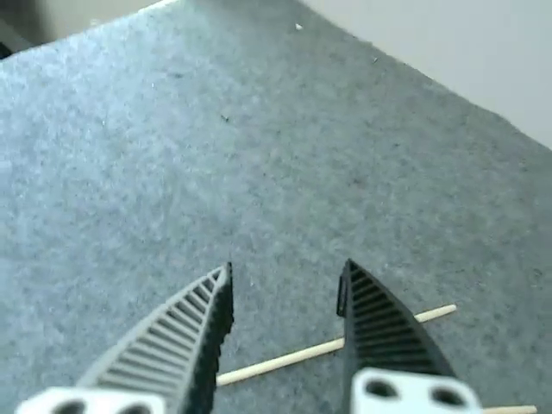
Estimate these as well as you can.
(1) Depth to the single chopstick at (x=285, y=360), please. Answer in centimetres.
Solution: I'd say 22.9 centimetres.
(2) Length of the straight line joining the single chopstick at (x=285, y=360) and point (x=90, y=220) (centimetres)?
Solution: Estimated: 15.6 centimetres.
(3) How long would a straight line from point (x=244, y=48) to point (x=45, y=222) be (centimetres)?
Solution: Around 22.9 centimetres.
(4) Roughly how far is point (x=28, y=315) from point (x=291, y=385) in the actual scene (centimetres)?
Solution: 15.8 centimetres
(5) What distance separates point (x=316, y=275) from the camera (centimetres)?
Solution: 25.9 centimetres.
(6) Looking at this photo, what's the depth of point (x=28, y=315) (centimetres)?
Solution: 22.7 centimetres or so.
